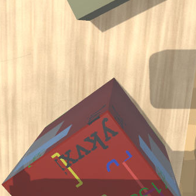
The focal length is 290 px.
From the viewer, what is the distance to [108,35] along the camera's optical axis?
220 millimetres

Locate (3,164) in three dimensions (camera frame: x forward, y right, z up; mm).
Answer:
(255, -81, -57)

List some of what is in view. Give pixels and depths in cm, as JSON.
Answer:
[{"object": "box", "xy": [96, 156], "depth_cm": 14.7}]

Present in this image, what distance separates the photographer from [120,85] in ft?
0.750

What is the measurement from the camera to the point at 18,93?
0.237 metres

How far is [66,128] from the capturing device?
0.174 metres

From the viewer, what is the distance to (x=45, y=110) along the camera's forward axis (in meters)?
0.239

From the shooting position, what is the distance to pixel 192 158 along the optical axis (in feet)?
0.783

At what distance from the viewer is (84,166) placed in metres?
0.149

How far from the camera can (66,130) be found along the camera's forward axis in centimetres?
16.7

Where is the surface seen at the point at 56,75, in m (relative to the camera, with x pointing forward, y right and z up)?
(0.231, -0.032, 0.018)
